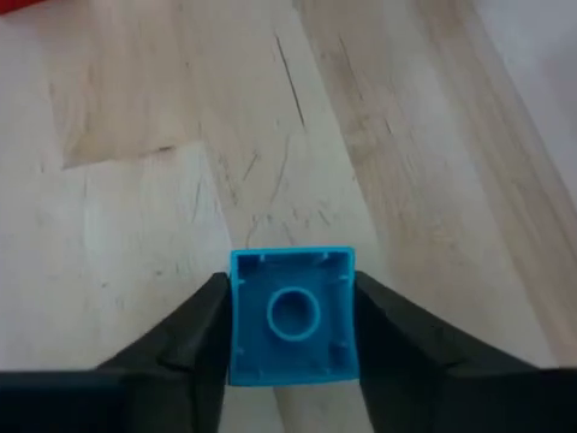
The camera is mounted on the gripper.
the point at (286,403) ↔ the teal brick at pixel (293,315) distance (centimeters): 2.9
the point at (189,362) ↔ the point at (476,124) distance (centimeters): 13.3
the point at (559,237) ↔ the point at (417,162) distance (centimeters): 5.6
the point at (352,350) ↔ the point at (132,17) distance (centimeters): 12.6
estimated depth of the teal brick at pixel (293,315) (centimeters): 10.1
the point at (417,162) or the point at (189,362) nearer camera: point at (189,362)
